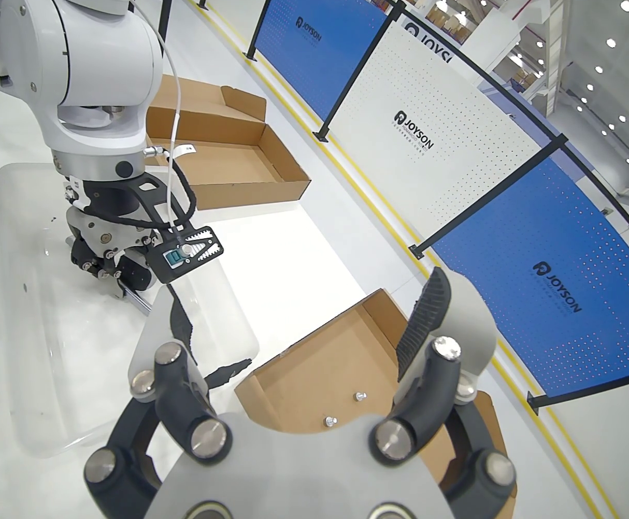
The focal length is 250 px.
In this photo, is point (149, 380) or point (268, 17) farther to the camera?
point (268, 17)

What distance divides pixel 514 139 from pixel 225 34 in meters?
2.736

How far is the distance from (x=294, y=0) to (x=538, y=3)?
4137 millimetres

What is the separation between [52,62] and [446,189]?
1915 mm

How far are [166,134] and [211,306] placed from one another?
0.401m

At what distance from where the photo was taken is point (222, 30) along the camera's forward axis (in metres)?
2.351

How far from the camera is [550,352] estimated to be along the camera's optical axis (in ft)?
4.920

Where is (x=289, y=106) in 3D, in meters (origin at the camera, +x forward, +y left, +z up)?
(2.127, 0.222, 1.322)

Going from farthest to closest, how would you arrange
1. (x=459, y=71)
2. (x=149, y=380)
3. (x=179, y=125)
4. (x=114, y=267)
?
1. (x=459, y=71)
2. (x=179, y=125)
3. (x=114, y=267)
4. (x=149, y=380)

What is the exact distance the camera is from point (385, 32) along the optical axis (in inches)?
63.42

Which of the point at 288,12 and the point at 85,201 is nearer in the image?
the point at 85,201

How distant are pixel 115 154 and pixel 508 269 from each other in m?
1.960

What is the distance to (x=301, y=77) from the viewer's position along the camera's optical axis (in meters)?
2.091

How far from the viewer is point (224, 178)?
1.712 feet

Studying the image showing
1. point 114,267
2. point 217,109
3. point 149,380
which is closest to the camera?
point 149,380

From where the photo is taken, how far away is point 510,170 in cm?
144.7

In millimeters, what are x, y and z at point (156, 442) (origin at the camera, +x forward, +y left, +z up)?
(250, 163, -190)

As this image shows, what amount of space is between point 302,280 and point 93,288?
1.011 feet

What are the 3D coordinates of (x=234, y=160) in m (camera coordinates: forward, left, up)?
(0.571, 0.187, 0.225)

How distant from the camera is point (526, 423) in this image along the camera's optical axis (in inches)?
60.38

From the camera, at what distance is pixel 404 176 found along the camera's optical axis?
1.840 meters

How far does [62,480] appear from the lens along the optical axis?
19.7cm
